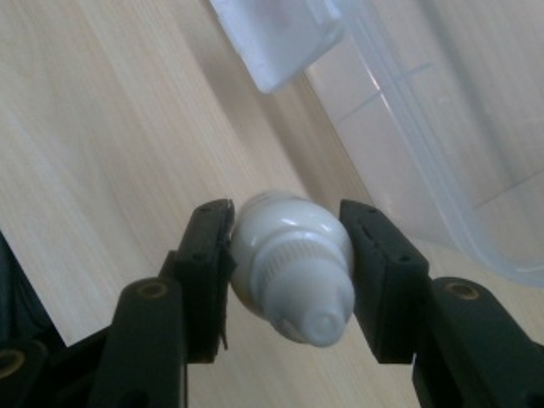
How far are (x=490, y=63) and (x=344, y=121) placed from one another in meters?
0.103

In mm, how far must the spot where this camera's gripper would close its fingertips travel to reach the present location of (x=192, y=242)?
37

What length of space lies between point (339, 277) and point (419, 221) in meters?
0.192

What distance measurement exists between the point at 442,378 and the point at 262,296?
3.5 centimetres

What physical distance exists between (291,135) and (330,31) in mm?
95

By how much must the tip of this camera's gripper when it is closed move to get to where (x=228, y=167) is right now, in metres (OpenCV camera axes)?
(-0.029, -0.029, 0.119)

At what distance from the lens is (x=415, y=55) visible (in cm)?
24.0

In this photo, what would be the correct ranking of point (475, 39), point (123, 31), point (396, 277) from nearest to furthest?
1. point (396, 277)
2. point (123, 31)
3. point (475, 39)

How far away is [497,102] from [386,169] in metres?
0.085

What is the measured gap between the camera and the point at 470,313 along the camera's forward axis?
64mm

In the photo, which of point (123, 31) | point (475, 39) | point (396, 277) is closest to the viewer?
point (396, 277)

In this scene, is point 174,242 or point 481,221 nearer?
point 174,242

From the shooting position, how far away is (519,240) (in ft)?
0.835

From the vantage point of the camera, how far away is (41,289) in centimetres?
22.3

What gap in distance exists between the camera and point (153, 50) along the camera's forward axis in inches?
8.81

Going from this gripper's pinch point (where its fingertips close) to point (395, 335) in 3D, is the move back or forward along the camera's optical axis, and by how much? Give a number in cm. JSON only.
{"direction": "back", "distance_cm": 3.5}

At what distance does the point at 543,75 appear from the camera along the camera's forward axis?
250 millimetres

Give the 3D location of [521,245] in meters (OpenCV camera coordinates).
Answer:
(0.165, 0.028, 0.255)

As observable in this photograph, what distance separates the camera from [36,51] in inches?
8.52

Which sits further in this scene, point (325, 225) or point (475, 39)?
point (475, 39)

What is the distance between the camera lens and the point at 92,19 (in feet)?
0.718

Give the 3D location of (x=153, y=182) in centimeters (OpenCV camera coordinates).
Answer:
(-7.4, -1.3, 22.8)

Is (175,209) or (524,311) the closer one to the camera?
(175,209)

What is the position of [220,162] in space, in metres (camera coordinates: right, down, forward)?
(-0.033, -0.026, 0.231)

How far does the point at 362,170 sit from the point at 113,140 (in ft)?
0.520

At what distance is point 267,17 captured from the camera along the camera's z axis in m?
0.169

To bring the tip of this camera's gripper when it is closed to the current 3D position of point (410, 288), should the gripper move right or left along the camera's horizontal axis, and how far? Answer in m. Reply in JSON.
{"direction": "right", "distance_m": 0.026}
